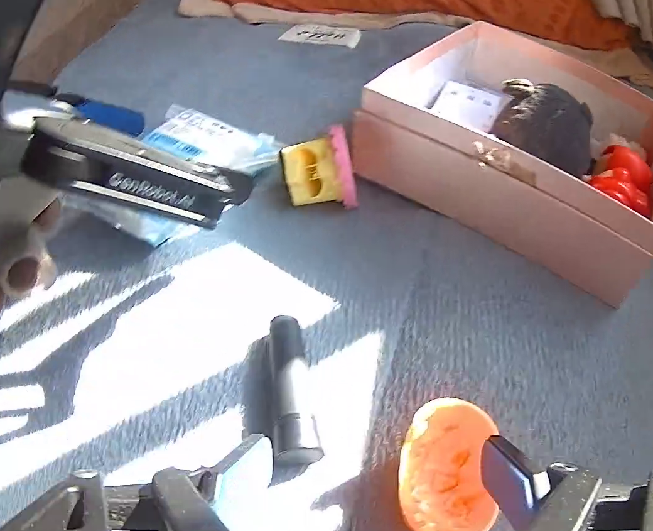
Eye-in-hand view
Question: Report the point-to-point distance between the translucent orange disc @ (441, 473) and the dark cylindrical tube @ (291, 391).
(1) 7 centimetres
(2) 4 centimetres
(3) 2 centimetres
Answer: 1

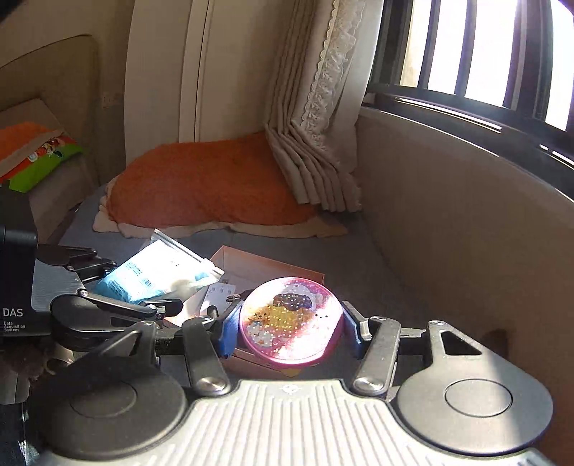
Question: Report the point-to-point distance between the open cardboard box @ (267, 267) and the pink round toy @ (290, 318).
(1) 52 centimetres
(2) 81 centimetres
(3) 34 centimetres
(4) 22 centimetres
Answer: 3

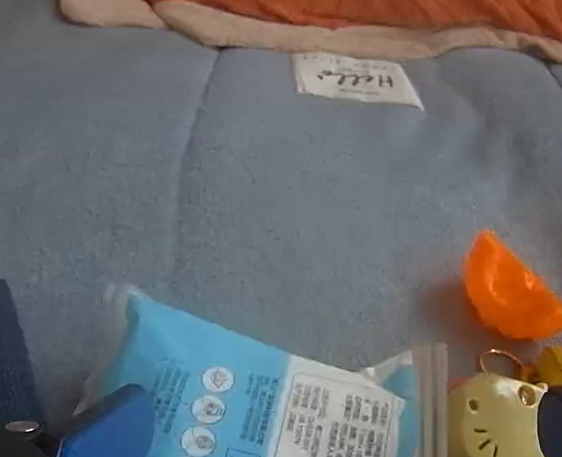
Question: Report the point-to-point distance between the blue packet @ (275, 425) and the surface at (261, 270).
(1) 6 centimetres
(2) 11 centimetres
(3) 20 centimetres
Answer: 2

